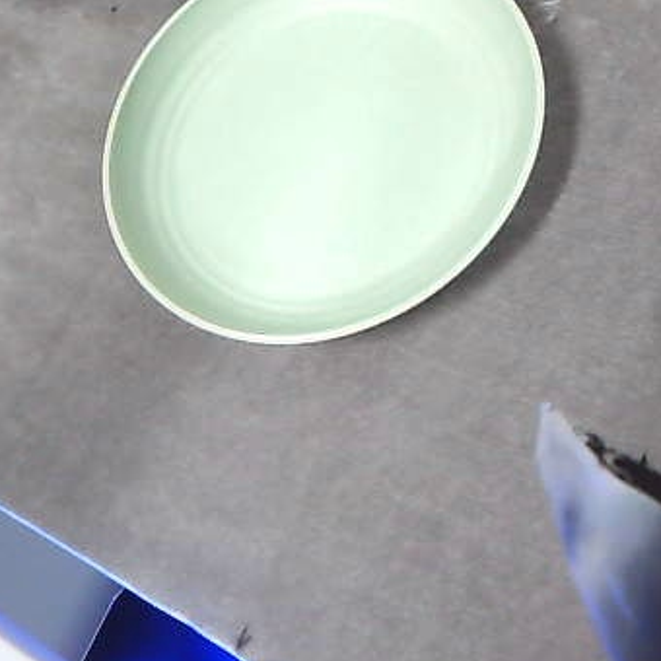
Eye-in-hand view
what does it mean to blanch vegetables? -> boil briefly, then cool in ice water
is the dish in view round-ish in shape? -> yes, it is
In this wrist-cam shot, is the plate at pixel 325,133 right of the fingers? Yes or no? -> yes
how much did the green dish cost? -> can't tell from the photo
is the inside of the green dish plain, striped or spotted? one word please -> plain
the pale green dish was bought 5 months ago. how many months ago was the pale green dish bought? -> the pale green dish was bought 5 months ago.
